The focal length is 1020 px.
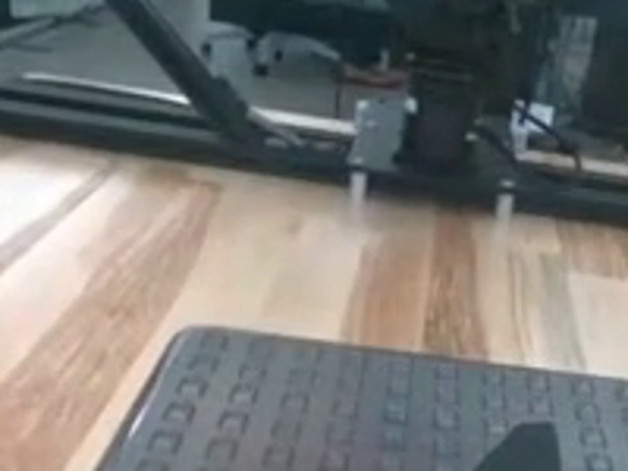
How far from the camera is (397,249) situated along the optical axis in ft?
2.145

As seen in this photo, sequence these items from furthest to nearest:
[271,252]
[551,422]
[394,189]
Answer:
[394,189] > [271,252] > [551,422]

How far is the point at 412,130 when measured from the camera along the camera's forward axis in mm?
748

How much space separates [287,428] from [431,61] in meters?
0.447

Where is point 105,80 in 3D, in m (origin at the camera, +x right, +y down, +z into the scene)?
(-0.161, -0.124, 0.875)

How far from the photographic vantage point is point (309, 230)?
66.9 cm

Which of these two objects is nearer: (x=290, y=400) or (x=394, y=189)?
(x=290, y=400)

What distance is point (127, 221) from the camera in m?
0.655

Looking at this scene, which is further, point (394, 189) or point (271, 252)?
point (394, 189)

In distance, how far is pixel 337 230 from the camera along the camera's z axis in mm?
673

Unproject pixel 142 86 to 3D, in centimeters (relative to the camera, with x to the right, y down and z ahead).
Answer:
(-13.1, -11.8, 86.4)

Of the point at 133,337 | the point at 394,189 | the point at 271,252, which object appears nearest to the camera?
the point at 133,337

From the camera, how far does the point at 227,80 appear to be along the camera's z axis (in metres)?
0.776

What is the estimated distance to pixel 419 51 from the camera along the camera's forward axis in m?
0.727

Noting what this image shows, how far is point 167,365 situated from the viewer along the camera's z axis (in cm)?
36.7

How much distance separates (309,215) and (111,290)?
0.177m

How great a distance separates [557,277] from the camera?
633 millimetres

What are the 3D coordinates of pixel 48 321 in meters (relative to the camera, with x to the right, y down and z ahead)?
(-0.124, 0.042, 0.522)

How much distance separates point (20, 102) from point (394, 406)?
54.7 centimetres

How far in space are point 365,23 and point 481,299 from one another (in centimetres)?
69.1

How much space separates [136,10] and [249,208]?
169mm

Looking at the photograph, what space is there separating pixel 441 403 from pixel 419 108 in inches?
16.37
